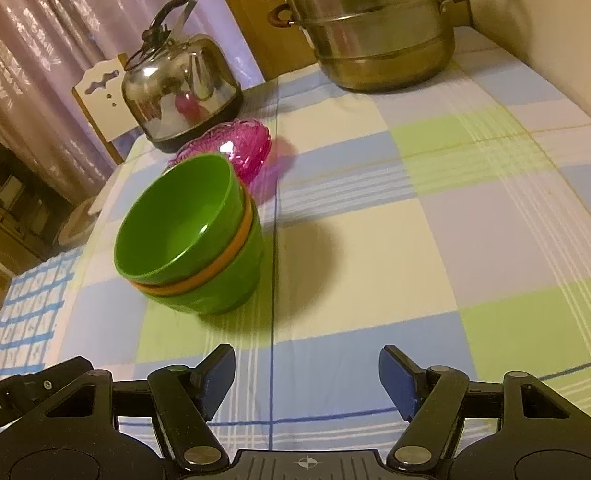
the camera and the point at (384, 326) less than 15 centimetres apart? No.
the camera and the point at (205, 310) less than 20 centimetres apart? No.
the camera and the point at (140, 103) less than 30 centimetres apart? No.
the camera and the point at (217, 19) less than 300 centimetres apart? Yes.
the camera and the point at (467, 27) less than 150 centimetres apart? Yes.
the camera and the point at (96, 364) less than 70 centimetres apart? Yes.
